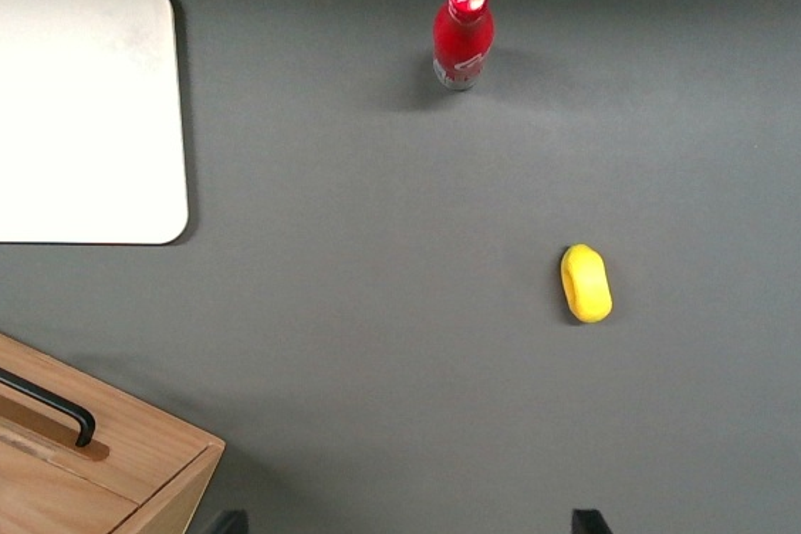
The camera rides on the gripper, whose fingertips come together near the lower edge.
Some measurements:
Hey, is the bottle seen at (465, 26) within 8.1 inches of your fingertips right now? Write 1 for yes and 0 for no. 0
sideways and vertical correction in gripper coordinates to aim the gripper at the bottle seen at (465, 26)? 1.2 inches right, 10.1 inches up
